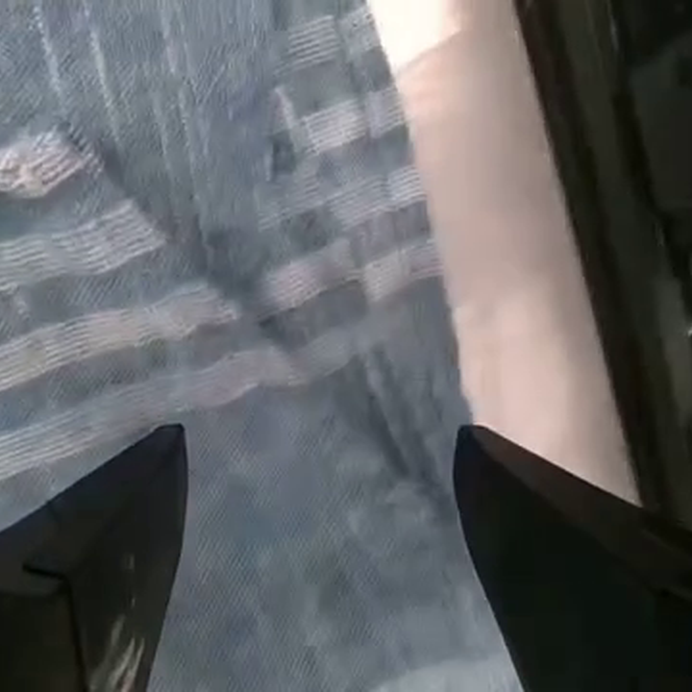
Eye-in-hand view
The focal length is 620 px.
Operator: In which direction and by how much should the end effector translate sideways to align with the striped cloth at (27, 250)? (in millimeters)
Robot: 52 mm to the left, more or less.
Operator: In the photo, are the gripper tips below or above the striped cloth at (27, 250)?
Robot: The gripper tips appear below the striped cloth at (27, 250) in the photo.
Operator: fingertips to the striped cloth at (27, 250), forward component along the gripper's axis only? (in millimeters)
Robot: About 12 mm.
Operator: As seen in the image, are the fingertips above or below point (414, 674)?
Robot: In the image, the fingertips are above point (414, 674).
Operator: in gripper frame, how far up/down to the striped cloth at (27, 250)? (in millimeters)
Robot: You'd move 34 mm up.
